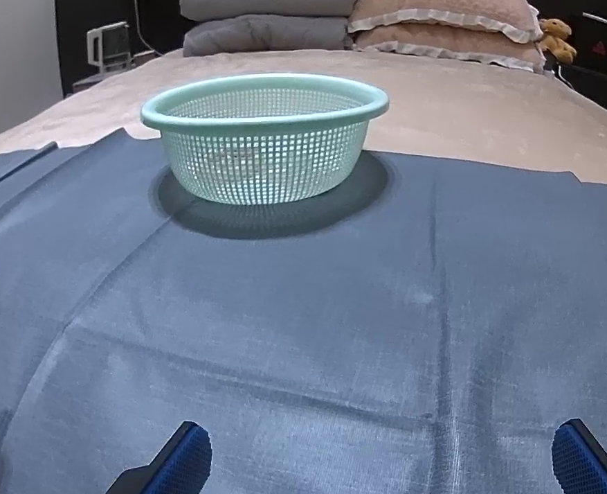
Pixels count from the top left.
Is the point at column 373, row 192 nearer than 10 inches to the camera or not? no
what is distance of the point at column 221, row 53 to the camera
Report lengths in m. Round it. Roughly 1.40 meters from the viewpoint.
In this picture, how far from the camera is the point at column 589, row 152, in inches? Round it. Close to 19 inches.
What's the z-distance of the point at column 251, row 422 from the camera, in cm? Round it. About 17 centimeters.
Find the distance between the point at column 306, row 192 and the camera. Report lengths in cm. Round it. The depth is 32 centimeters.
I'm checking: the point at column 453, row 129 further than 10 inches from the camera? yes
